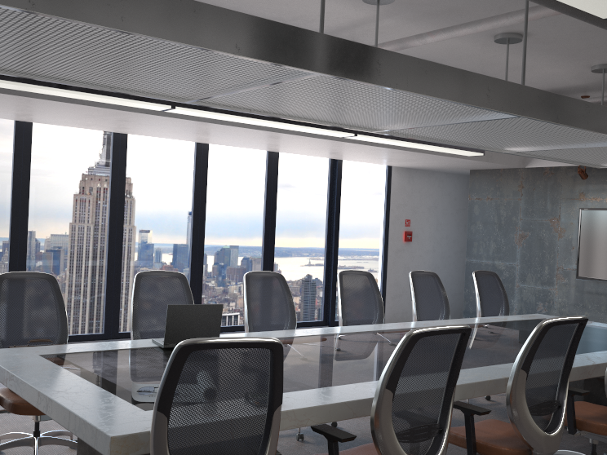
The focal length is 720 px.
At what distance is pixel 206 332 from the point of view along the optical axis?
15.0 ft

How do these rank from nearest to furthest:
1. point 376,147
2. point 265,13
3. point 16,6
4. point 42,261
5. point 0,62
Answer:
point 16,6
point 0,62
point 265,13
point 42,261
point 376,147

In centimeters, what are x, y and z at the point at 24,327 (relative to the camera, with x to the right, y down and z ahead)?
(-177, 63, 456)

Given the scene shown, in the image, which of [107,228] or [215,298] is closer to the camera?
[107,228]

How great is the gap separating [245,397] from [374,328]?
10.8 feet

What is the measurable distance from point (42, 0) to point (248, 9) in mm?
3609

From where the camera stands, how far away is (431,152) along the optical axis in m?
9.35

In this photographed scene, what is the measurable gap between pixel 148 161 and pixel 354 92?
5.43 meters

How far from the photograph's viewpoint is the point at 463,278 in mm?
12690

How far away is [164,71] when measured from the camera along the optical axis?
3706mm

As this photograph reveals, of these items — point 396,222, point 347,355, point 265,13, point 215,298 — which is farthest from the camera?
point 396,222

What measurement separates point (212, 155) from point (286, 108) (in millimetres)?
4993

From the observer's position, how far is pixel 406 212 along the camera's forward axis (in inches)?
463

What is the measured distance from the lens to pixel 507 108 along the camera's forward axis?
441cm

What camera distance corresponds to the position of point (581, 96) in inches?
363

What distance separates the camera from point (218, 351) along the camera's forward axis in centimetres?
255

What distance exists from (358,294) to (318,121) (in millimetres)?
1917

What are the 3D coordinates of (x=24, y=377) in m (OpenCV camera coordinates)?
(-1.36, 0.73, 3.50)

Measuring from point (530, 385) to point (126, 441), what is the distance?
2.16 meters

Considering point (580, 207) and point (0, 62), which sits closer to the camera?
point (0, 62)

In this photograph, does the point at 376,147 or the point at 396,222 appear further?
the point at 396,222

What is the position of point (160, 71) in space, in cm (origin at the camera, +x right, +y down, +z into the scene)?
(-74, -80, 371)

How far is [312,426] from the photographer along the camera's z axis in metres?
3.29
